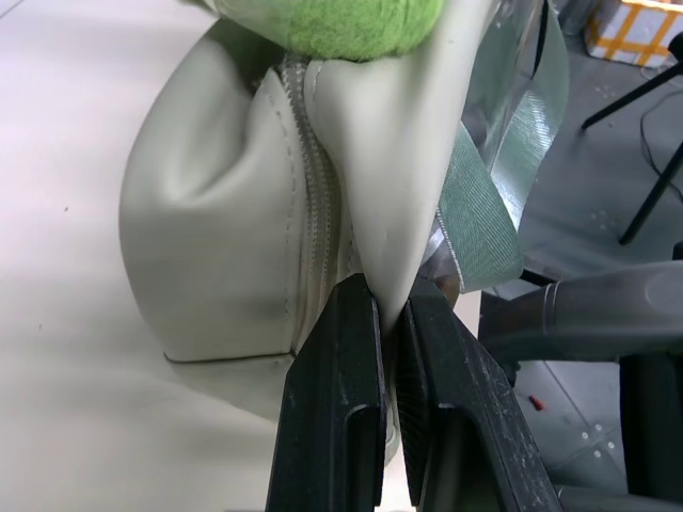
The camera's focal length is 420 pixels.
**Along the viewing direction, how far away is pixel [541, 113], in inches?**
7.0 inches

**Estimate the distance from the camera to pixel [137, 145]. Answer in inches.**
3.8 inches

**Where along the depth axis is pixel [238, 308], counting from the camera, in inches?**
4.3 inches

**What depth would a depth sensor at the camera report for pixel [638, 349], in inches?**
16.9 inches

**Quick one: depth of pixel [376, 188], in inches?**
3.0 inches

**Find the depth of pixel [285, 224]. Answer in inches.**
3.7 inches

**What is the distance between the camera and pixel [271, 224], in inches?**
3.7 inches

